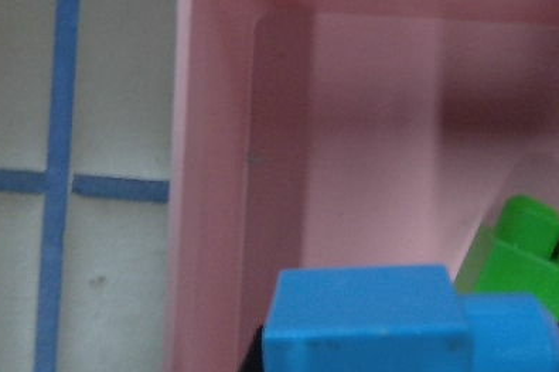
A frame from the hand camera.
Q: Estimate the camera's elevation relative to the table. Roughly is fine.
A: The camera is at 302 mm.
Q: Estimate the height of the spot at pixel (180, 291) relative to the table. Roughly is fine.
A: It's 99 mm up.
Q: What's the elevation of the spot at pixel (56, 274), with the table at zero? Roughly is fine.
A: It's 0 mm up.
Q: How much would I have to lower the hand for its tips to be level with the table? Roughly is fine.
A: The drop is 145 mm.
